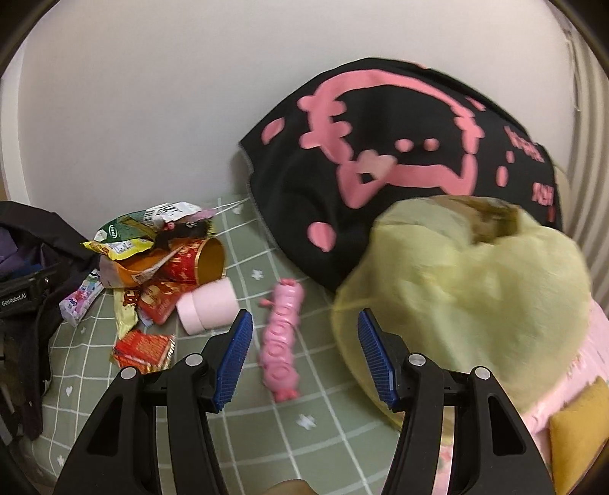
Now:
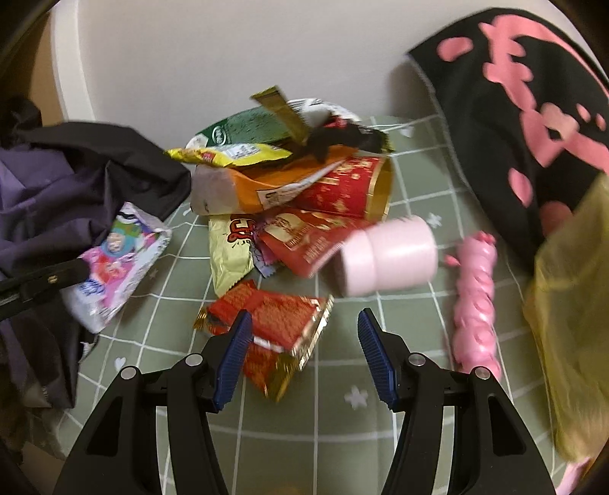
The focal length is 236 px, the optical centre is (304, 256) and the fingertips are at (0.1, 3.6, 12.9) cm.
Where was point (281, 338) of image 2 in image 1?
[150, 359]
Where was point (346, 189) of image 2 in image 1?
[184, 264]
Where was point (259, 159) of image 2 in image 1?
[133, 252]
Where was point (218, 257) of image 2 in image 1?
[118, 316]
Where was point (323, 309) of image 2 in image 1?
[170, 342]
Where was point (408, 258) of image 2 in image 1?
[218, 307]
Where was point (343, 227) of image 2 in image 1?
[178, 292]
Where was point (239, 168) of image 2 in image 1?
[121, 261]
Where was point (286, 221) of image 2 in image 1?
[151, 291]
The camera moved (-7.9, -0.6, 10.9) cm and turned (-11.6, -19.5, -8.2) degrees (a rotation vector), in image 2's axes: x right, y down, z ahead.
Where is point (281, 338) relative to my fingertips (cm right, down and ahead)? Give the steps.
Match in image 1: (150, 359)
Lens distortion: too large to triangulate
Depth by eye ~ 13.1 cm
Right of the camera ~ -1.3 cm
Down from the camera ~ 4.8 cm
Offset = (right, down, depth) - fingertips = (-1.3, 4.8, 13.1) - (0.1, 3.6, 12.9) = (-1.4, 1.2, 0.2) cm
Between the fingers? maybe
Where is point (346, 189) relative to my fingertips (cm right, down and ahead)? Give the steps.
Match in image 1: (184, 264)
Lens distortion: too large to triangulate
Depth by eye ~ 16.8 cm
Right of the camera ~ 3.1 cm
Down from the camera ~ -5.0 cm
Offset = (right, down, depth) - fingertips = (3.1, -5.0, 16.8) - (0.1, 3.6, 12.9) = (3.0, -8.6, 3.9) cm
Between the fingers? no
